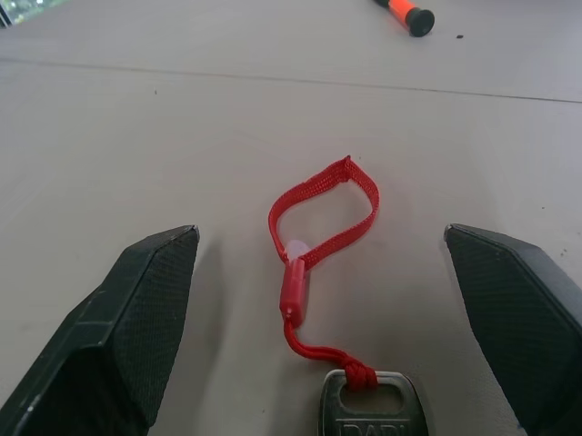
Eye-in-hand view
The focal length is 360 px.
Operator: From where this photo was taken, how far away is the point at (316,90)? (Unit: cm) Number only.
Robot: 18.6
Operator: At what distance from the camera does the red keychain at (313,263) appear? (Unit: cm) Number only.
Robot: 10.9
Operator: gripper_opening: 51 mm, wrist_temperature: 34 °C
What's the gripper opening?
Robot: 51 mm
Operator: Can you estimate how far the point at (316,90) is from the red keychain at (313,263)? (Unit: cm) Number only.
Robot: 11.2
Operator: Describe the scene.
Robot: A red cord loop attached to a dark grey and silver object lies on a pale, flat surface between two dark gripper fingers. An orange and black object is partly visible at the top edge, and something else is just in view in the top left corner.
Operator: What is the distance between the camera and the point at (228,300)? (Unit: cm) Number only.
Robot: 10.4
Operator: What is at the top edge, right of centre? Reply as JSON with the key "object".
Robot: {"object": "orange and black cylindrical object"}
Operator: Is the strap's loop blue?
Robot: No, it's red.
